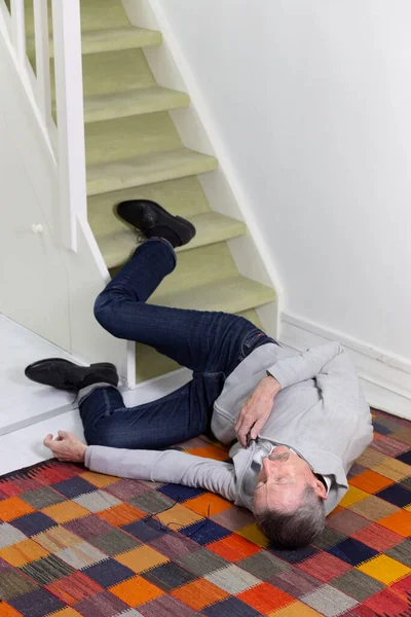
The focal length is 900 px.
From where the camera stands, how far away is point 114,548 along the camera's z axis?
2.38m

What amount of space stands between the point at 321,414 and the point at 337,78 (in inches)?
49.4

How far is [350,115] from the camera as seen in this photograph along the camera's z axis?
313 centimetres

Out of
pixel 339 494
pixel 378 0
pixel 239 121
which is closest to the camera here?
pixel 339 494

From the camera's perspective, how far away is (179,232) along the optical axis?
3.36 m

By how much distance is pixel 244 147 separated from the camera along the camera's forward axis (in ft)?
11.9

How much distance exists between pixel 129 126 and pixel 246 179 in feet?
1.72

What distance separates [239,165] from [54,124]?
806 mm

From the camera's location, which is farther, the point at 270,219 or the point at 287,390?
the point at 270,219

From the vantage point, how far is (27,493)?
261 centimetres

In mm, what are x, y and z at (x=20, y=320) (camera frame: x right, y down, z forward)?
(-761, 49, 3691)

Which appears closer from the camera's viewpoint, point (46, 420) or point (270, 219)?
point (46, 420)

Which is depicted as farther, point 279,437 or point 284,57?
point 284,57

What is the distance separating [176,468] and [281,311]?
3.86ft

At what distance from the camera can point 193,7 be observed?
362 cm

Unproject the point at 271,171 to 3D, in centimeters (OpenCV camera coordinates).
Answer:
(26, -54, 352)

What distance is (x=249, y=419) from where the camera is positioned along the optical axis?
262 centimetres

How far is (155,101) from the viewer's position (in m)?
3.63

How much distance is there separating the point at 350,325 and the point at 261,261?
49cm

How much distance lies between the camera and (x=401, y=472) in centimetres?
280

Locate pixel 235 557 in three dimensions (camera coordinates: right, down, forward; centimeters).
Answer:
(8, 65, 236)

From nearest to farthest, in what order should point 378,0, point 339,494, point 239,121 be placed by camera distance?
point 339,494 → point 378,0 → point 239,121

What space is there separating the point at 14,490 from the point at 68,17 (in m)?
1.53
